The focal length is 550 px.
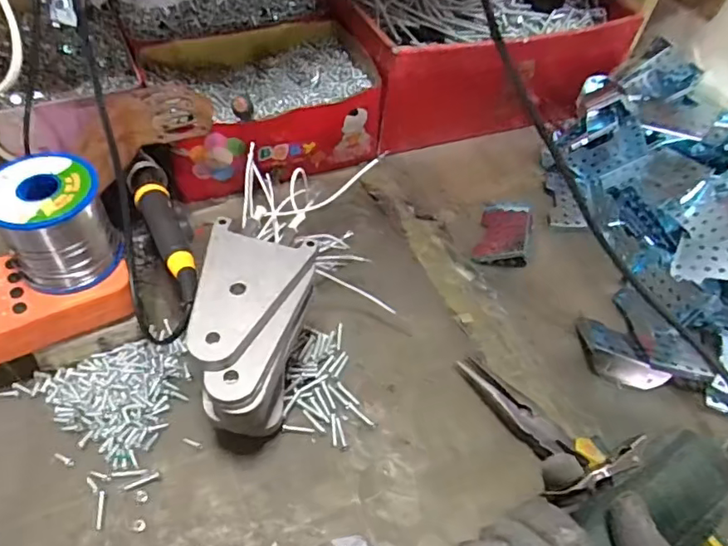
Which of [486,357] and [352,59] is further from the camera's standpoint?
[352,59]

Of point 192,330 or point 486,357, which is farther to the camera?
point 486,357

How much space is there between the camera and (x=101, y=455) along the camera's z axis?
1.154 feet

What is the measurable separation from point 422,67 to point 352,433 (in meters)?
0.33

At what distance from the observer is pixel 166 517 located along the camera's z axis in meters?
0.34

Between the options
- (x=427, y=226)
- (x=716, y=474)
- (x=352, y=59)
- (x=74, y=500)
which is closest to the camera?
(x=716, y=474)

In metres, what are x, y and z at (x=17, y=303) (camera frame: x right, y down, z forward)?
(-0.220, 0.019, 0.343)

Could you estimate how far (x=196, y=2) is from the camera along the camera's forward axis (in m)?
0.60

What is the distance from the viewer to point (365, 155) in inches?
22.21

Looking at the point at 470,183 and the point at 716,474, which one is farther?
the point at 470,183

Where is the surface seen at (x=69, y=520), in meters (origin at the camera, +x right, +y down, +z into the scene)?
(-0.178, 0.150, 0.326)

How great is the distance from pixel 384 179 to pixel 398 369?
8.54 inches

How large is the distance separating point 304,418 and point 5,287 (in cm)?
21.4

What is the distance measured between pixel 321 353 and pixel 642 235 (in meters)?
0.31

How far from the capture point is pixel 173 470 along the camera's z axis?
1.160ft

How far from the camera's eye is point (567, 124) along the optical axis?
61.9 centimetres

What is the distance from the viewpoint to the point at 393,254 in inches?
19.23

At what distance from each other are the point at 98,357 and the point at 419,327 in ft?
0.79

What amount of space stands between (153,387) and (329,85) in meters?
0.34

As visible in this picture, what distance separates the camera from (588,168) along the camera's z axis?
1.826 feet

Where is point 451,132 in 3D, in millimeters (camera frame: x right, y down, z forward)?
(90, -145, 578)

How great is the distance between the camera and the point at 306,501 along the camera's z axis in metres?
0.35

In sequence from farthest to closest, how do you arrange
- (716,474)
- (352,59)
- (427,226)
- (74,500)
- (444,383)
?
(352,59), (427,226), (444,383), (74,500), (716,474)
